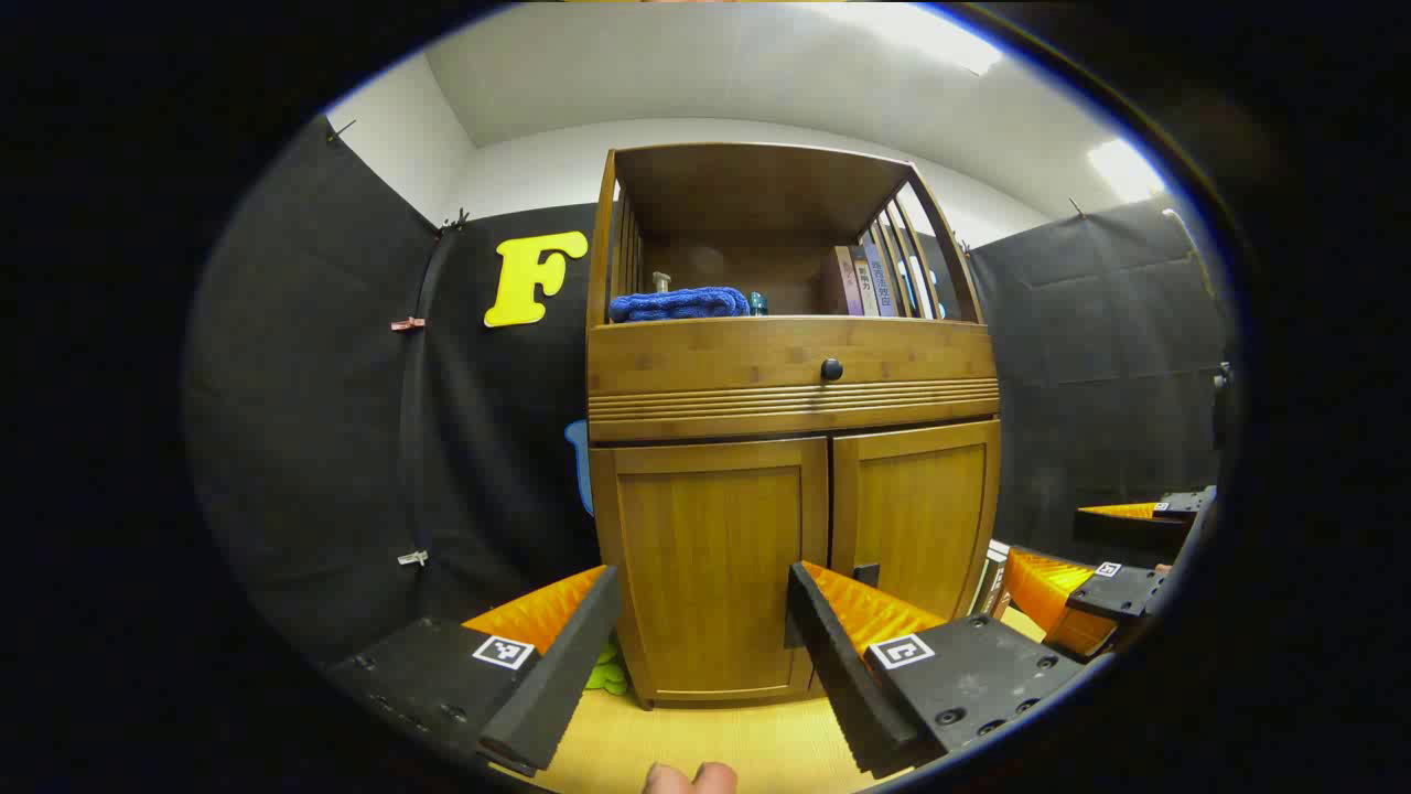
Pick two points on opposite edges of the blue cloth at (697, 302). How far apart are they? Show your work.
Physical size ≈ 19.0 cm
Endpoints: (609, 307), (747, 300)
Size in the image = √((747 - 609)² + (307 - 300)²) = 138 px
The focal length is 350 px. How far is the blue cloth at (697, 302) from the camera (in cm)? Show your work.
Distance = focal length · physical size / size in the image = 350 · 19.0 / 138 = 48.2 cm
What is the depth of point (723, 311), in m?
0.45
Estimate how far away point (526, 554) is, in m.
0.77
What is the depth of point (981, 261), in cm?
100.3
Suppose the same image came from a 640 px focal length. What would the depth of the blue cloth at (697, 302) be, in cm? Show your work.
Distance = focal length · physical size / size in the image = 640 · 19.0 / 138 = 88.1 cm
